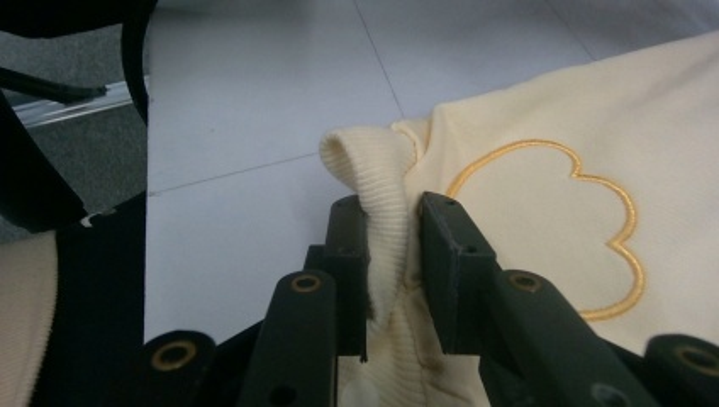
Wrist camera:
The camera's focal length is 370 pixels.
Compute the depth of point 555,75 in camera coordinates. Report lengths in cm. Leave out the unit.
15.1
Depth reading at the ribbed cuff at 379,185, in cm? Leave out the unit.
9.6
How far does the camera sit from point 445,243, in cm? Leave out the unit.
8.2
